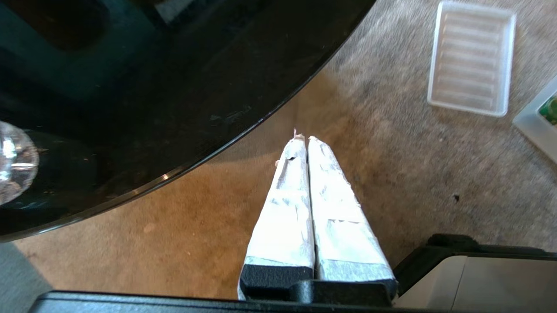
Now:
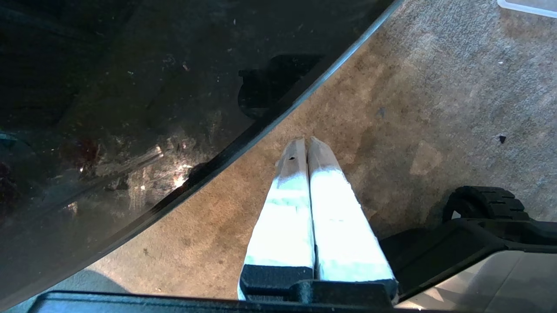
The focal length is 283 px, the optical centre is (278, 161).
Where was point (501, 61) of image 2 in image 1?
[441, 139]
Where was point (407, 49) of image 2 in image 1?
[372, 130]
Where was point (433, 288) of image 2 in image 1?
[405, 293]
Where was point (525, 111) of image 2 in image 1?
[468, 175]
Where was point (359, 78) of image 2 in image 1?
[338, 151]
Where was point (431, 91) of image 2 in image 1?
[394, 160]
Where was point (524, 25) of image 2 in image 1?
[450, 116]
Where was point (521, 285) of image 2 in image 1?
[473, 288]
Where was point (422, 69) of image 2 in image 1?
[385, 144]
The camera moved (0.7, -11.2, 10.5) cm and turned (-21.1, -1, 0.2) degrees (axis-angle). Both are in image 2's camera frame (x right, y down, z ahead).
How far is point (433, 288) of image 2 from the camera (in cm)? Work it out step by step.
Same point in image 1: (405, 293)
Lens distortion: small
Corrected for the turn = (405, 293) rotated by (21.1, 1, -0.2) degrees = (399, 180)
Shift in y = 180 − 288 = -108 px
Pixels from centre = 180 − 161 = 19 px
Depth = (focal length × move down − pixels from centre × move ahead) ÷ shift = (283 × (-11.2) − 19 × 10.5) ÷ (-108) = (-3169.6 − 199.5) ÷ (-108) = -3369.1 ÷ (-108) = 31.2 cm
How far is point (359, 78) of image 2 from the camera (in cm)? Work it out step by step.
Same point in image 1: (338, 151)
Lens distortion: small
Corrected for the turn = (338, 151) rotated by (21.1, 1, -0.2) degrees = (348, 40)
Shift in y = 40 − 78 = -38 px
Pixels from centre = 40 − 161 = -121 px
Depth = (focal length × move down − pixels from centre × move ahead) ÷ shift = (283 × (-11.2) − (-121) × 10.5) ÷ (-38) = (-3169.6 − (-1270.5)) ÷ (-38) = -1899.1 ÷ (-38) = 50.0 cm
